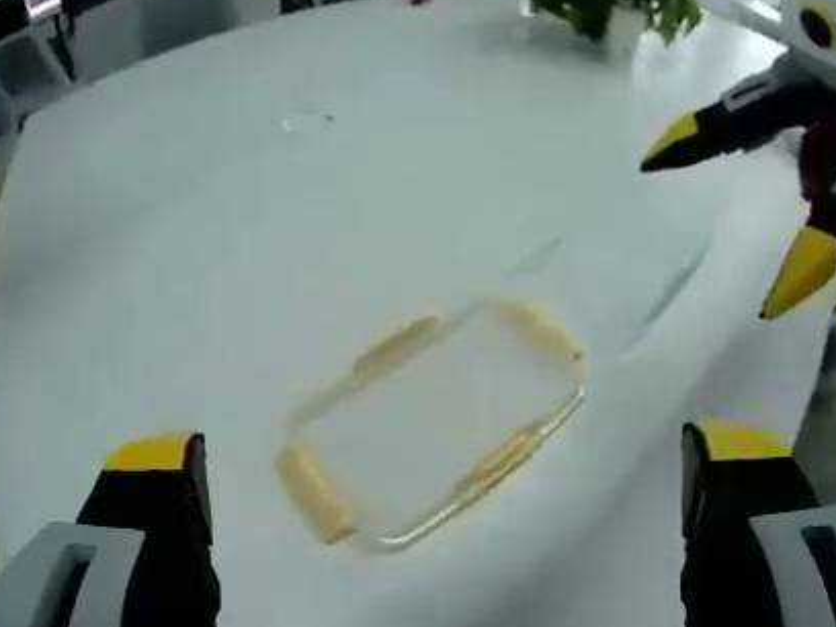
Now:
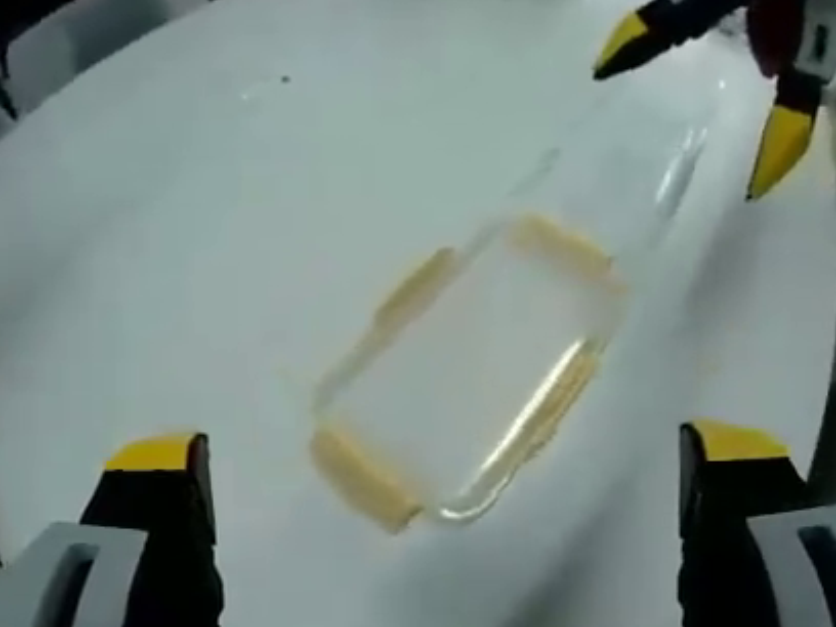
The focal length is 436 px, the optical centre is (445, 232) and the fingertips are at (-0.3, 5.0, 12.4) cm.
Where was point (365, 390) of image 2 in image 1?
[334, 422]
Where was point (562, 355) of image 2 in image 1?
[511, 429]
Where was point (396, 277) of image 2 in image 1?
[382, 333]
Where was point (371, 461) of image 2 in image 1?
[323, 482]
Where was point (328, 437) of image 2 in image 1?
[292, 454]
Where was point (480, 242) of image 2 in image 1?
[464, 315]
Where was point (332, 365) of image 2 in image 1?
[306, 397]
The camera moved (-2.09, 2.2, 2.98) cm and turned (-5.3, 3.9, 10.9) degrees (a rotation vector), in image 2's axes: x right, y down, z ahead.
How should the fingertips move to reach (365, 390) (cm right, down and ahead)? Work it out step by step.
Match in image 1: (334, 422)
Lens distortion: too large to triangulate
Estimated depth ≈ 22.2 cm
Right of the camera ≈ -4.3 cm
Down from the camera ≈ 8.5 cm
From the fingertips = (right, down, depth) − fingertips = (-4.3, 8.5, 22.2) − (-0.3, 5.0, 12.4) = (-4.0, 3.5, 9.8) cm
Would closing now pinch that exact spot? no
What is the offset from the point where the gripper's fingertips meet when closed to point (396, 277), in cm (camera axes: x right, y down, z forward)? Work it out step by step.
Match in image 1: (382, 333)
Lens distortion: too large to triangulate
Estimated depth ≈ 27.3 cm
Right of the camera = (x − centre x) × depth / focal length = (396 − 445) × 27.3 / 436 = -3.1 cm
Down from the camera = (y − centre y) × depth / focal length = (277 − 232) × 27.3 / 436 = 2.8 cm
From the fingertips = (right, down, depth) − fingertips = (-3.1, 2.8, 27.3) − (-0.3, 5.0, 12.4) = (-2.8, -2.2, 14.9) cm
Would closing now pinch that exact spot? no
